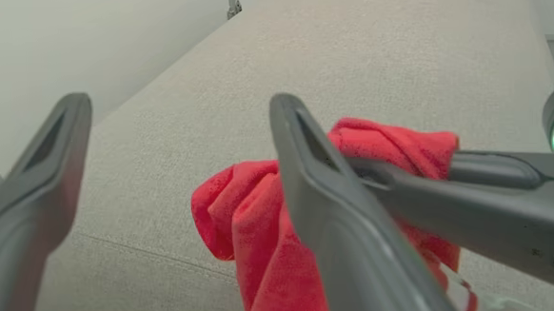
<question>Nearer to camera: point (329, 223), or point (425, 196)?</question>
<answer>point (329, 223)</answer>
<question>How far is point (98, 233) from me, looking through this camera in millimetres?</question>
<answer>about 440 millimeters</answer>
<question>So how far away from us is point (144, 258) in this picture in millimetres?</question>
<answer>about 416 millimeters</answer>
